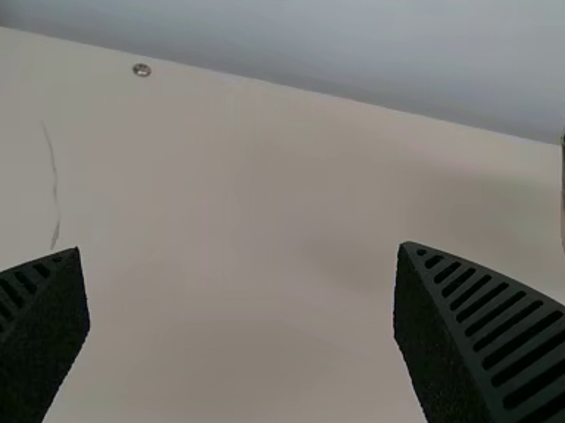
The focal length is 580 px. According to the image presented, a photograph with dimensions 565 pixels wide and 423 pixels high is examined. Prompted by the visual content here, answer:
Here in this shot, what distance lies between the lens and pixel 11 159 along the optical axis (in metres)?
0.358

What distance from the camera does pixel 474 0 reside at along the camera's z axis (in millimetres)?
511

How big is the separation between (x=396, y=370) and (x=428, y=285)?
256 millimetres

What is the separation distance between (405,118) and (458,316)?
0.454 m

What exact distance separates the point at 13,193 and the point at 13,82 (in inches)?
3.94

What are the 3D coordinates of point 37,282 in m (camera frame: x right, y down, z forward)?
(-0.050, 0.014, 0.115)

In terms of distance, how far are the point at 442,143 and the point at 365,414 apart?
290 mm

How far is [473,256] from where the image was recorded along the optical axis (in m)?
0.448

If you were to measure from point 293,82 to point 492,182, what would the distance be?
0.204 meters

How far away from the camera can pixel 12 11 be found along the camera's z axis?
0.469 metres

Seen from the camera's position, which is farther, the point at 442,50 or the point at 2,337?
the point at 442,50

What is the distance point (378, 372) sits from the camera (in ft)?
1.143

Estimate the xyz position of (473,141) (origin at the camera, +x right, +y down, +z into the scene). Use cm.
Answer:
(18.1, -6.6, 55.2)

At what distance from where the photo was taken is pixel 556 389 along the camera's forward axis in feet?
0.281

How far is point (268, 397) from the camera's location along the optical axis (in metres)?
0.313

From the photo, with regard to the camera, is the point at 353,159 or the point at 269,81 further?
the point at 269,81

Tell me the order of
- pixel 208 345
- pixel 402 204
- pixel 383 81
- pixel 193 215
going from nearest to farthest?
pixel 208 345, pixel 193 215, pixel 402 204, pixel 383 81

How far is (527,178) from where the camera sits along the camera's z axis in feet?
1.775

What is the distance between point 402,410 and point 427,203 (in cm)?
18.7

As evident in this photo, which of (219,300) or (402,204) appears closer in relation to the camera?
(219,300)

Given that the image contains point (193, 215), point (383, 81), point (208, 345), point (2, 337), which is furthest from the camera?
point (383, 81)

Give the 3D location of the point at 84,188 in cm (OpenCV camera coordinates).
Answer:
(-12.5, -1.4, 36.2)

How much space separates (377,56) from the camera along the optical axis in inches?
21.38
